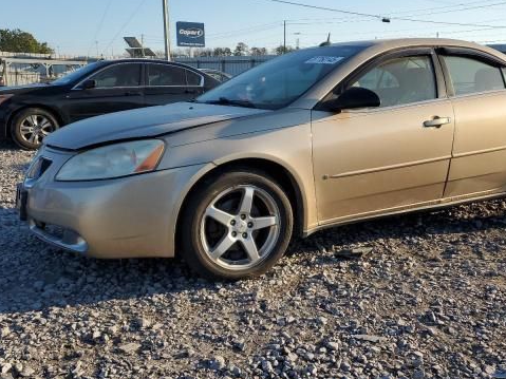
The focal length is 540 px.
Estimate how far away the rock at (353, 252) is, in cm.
402.1
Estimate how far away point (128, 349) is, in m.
2.695
